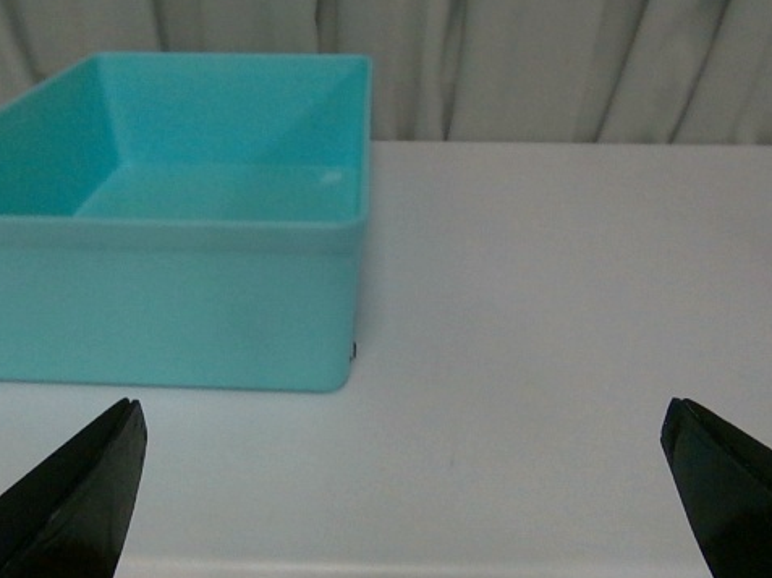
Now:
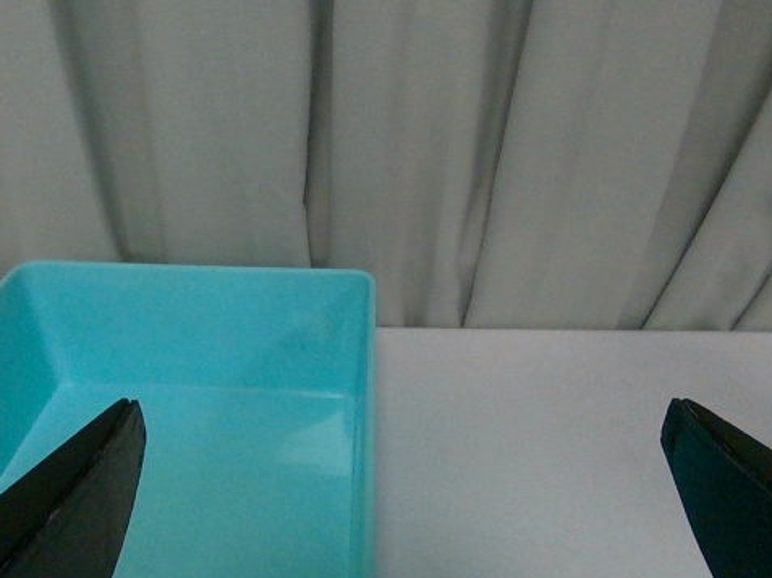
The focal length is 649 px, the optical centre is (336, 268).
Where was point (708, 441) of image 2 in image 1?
on the gripper
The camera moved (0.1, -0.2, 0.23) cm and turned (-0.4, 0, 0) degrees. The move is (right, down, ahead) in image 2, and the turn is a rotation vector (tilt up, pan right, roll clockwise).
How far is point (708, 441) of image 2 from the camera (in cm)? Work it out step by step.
In image 1: it moves with the camera, so can't triangulate
Depth ≈ 9.0 cm
